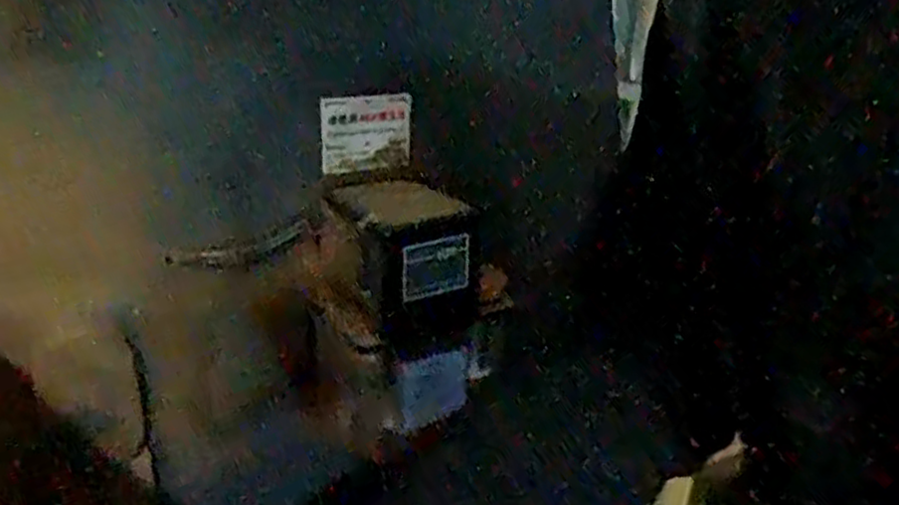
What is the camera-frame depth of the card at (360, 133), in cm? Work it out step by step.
Edge pixels: (320, 133), (410, 133)
Real size across the line of sight ≈ 7.0 cm
Size in pixels = 410 - 320 = 90 px
Focal length ≈ 730 px
Distance = focal length * real size / size in pixels = 730 * 7.0 / 90 = 56.8 cm
